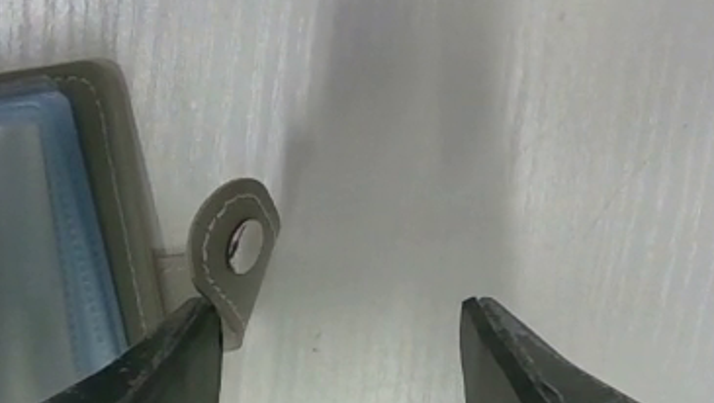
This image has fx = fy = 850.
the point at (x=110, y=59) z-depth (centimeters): 16.0
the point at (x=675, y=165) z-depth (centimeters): 16.8
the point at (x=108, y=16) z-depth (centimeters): 15.8
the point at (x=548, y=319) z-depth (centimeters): 17.8
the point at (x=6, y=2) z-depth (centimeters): 15.7
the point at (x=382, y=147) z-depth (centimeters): 16.6
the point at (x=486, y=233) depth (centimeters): 17.2
